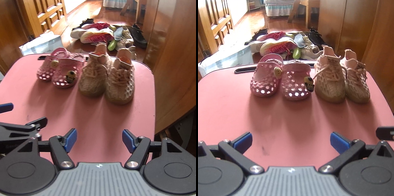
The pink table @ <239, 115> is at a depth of 243 millimeters.
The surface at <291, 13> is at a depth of 1499 millimeters.
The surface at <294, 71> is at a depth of 263 millimeters.
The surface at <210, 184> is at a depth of 35 millimeters.
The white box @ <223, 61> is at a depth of 402 millimeters.
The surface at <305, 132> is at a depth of 221 millimeters.
